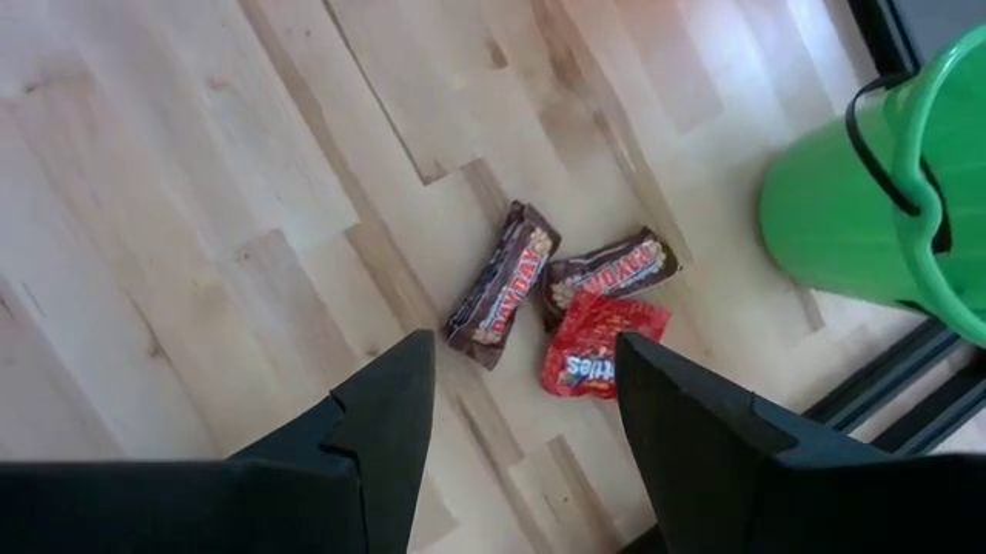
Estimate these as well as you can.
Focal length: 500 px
The forward offset of the red packet at (600, 347) from the gripper's fingertips along the approach axis is 0.193 m.
The lateral shift required before the jaws line up with the red packet at (600, 347) is 0.060 m to the right.
